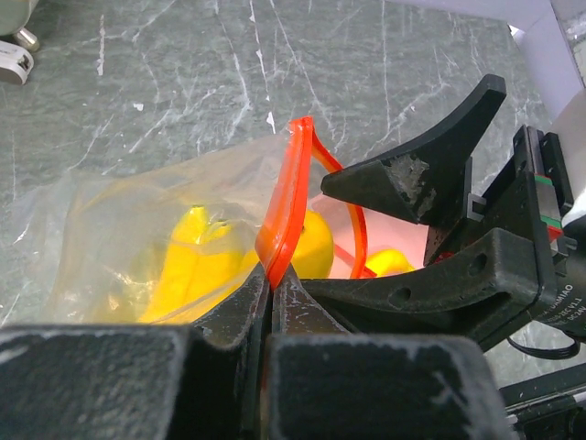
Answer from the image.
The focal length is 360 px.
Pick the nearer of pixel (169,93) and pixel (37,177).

pixel (37,177)

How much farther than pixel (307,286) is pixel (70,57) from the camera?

0.291 metres

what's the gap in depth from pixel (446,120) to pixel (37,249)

0.173 metres

